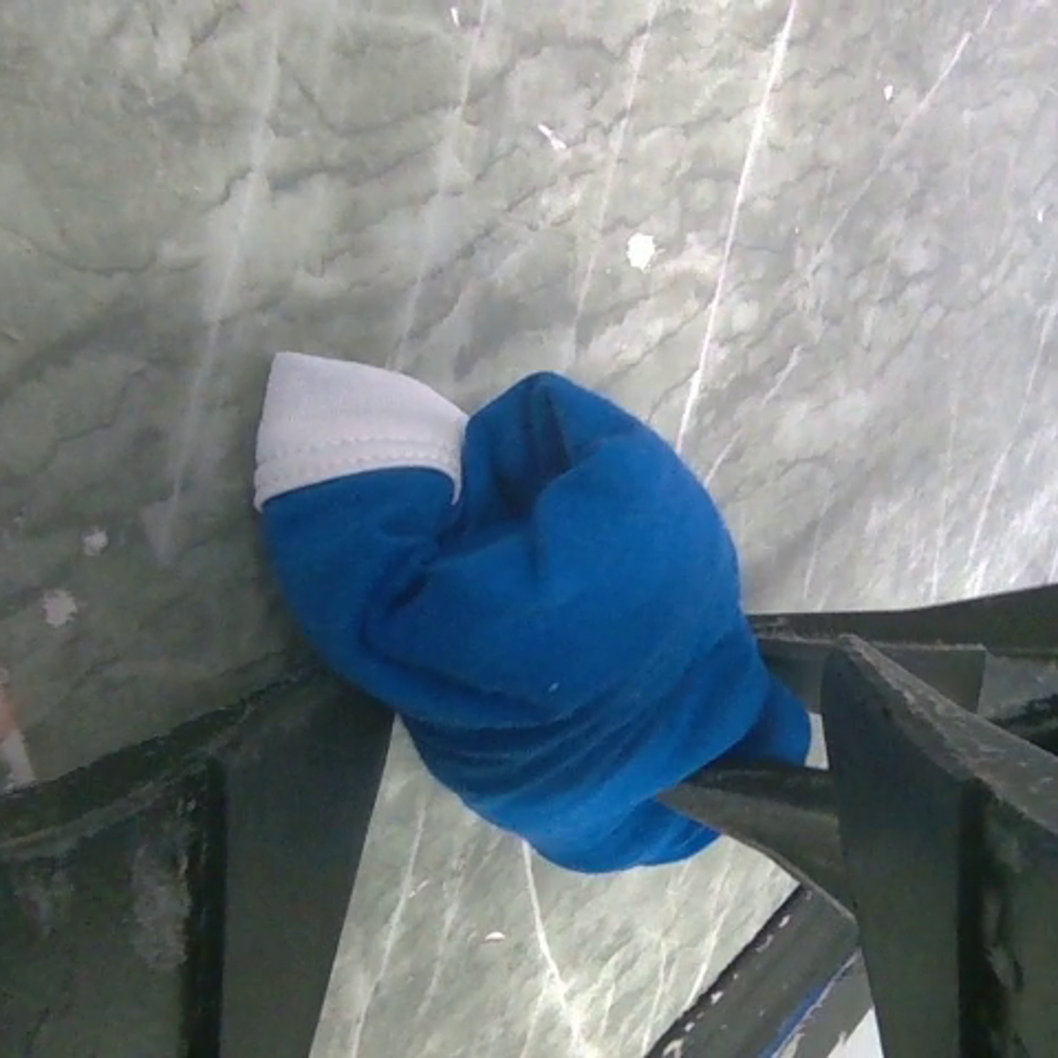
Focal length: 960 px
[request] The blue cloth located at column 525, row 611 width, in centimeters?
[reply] Somewhere near 5.1 cm.
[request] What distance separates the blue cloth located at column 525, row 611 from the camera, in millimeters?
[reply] That's 114 mm.
